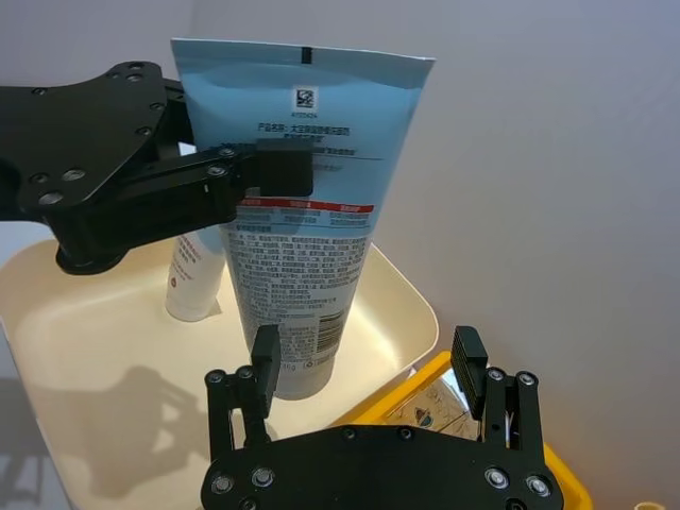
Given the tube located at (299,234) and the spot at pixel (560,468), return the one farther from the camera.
spot at pixel (560,468)

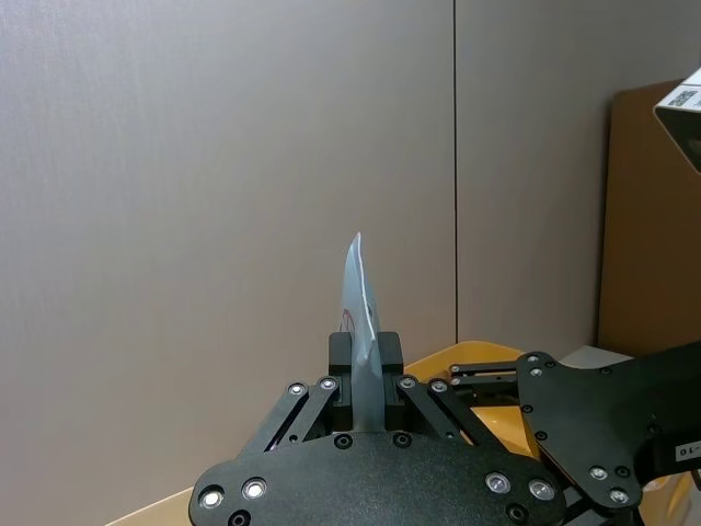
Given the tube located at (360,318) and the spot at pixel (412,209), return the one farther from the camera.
spot at pixel (412,209)

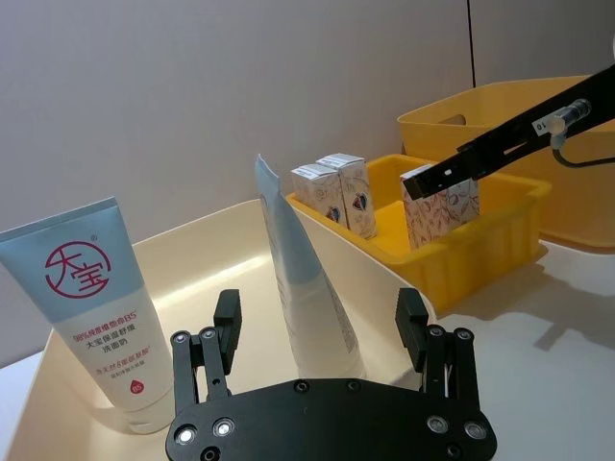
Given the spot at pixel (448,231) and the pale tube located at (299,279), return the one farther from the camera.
spot at pixel (448,231)

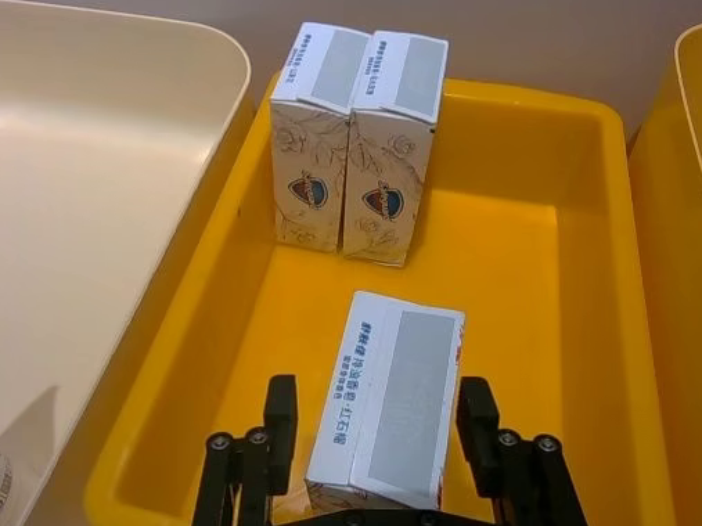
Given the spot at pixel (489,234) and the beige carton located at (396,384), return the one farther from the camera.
spot at pixel (489,234)

